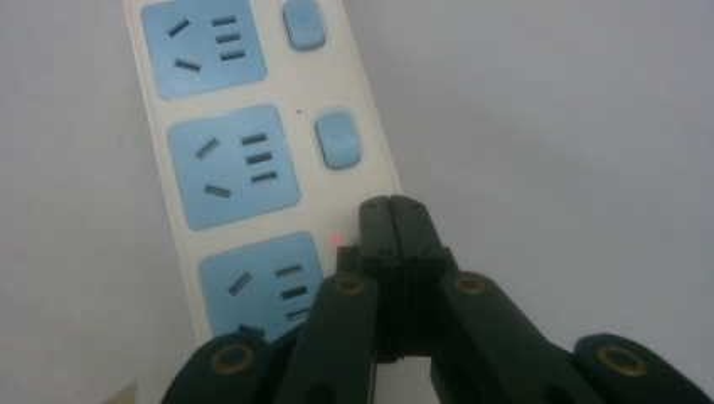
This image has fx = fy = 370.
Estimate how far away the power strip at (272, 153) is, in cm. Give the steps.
Physical size ≈ 6.8 cm
Opposite edges: (162, 178), (381, 130)
Size in pixels = √((381 - 162)² + (178 - 130)²) = 224 px
Distance from the camera = focal length × physical size / size in pixels = 370 × 6.8 / 224 = 11.2 cm
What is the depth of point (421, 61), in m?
0.156
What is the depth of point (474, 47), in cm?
16.0
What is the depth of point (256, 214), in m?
0.108
